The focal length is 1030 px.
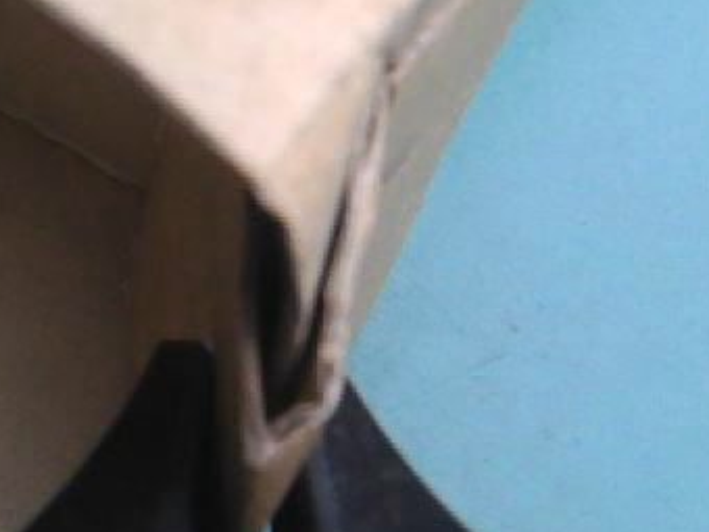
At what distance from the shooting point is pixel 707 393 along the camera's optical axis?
0.957ft

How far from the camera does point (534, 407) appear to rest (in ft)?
0.92

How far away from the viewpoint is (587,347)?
0.952 feet

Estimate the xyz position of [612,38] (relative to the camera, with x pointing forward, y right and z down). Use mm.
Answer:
(329, 80, -71)

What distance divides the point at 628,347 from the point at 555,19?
0.10 m

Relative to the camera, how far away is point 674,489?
28.0 cm

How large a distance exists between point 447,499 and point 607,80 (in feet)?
0.45

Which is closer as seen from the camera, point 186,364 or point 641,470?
point 186,364

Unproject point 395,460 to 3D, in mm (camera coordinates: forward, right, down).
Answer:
(96, 3, 17)

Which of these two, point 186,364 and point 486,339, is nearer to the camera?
point 186,364

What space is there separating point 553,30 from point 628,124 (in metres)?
0.04

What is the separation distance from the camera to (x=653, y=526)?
0.28m

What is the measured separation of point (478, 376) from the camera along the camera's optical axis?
28.1cm

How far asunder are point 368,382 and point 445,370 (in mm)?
21

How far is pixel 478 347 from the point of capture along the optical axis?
28.4cm

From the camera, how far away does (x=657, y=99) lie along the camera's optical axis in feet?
1.06

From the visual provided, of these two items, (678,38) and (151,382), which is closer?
(151,382)

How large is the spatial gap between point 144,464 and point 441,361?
195mm

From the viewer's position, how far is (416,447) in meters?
0.27

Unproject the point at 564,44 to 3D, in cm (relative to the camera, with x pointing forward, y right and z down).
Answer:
(32.5, 6.5, -6.9)
